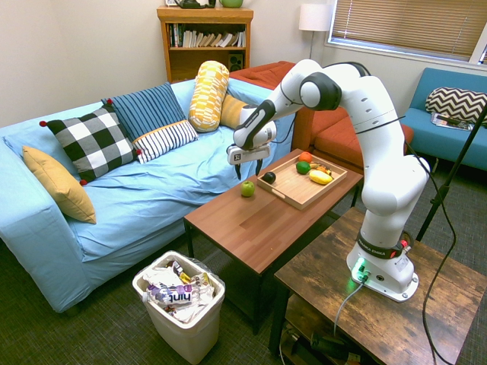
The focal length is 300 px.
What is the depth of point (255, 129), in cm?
106.8
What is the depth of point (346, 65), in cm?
84.4
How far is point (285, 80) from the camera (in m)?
0.951
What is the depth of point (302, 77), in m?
0.893
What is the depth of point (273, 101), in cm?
99.4
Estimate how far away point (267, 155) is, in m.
1.373
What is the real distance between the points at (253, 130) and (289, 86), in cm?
20.9
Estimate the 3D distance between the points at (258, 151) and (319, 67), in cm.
51.9
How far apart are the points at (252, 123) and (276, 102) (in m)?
0.123
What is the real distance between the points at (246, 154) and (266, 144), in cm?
10.0
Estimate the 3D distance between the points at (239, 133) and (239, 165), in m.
0.247
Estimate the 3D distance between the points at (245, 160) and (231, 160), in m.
0.065
